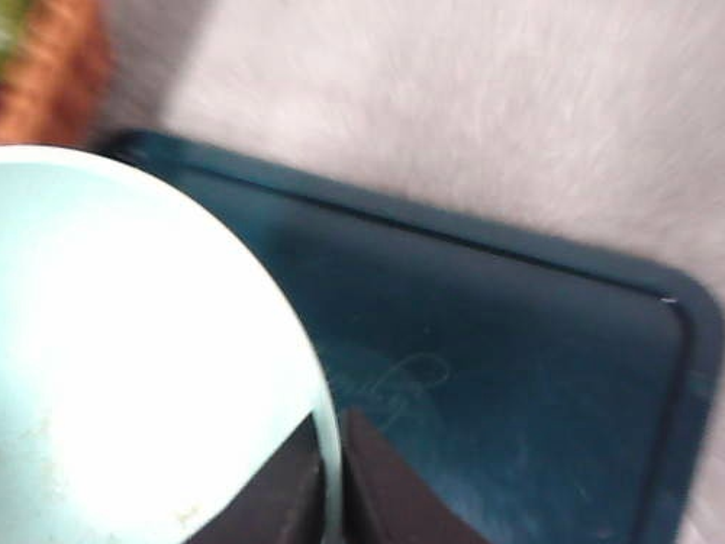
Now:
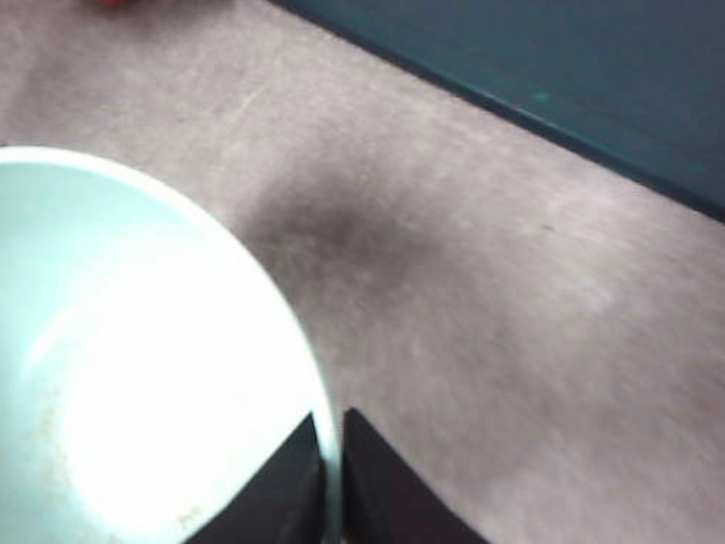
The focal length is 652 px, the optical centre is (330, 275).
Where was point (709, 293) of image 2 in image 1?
out of view
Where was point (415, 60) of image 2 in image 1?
hidden
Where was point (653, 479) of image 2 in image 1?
out of view
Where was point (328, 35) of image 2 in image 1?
hidden
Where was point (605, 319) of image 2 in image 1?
out of view
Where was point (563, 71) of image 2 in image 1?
hidden
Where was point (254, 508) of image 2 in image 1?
on the gripper
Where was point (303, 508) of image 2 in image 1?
on the gripper
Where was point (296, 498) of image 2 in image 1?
on the gripper
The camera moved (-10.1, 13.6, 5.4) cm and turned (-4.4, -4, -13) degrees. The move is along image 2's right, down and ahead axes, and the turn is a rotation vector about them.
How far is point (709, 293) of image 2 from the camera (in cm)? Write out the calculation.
Same point in image 1: out of view, so can't triangulate
Estimated depth ≈ 18.6 cm
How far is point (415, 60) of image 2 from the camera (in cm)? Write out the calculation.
Same point in image 1: hidden, so can't triangulate
Estimated depth ≈ 21.3 cm
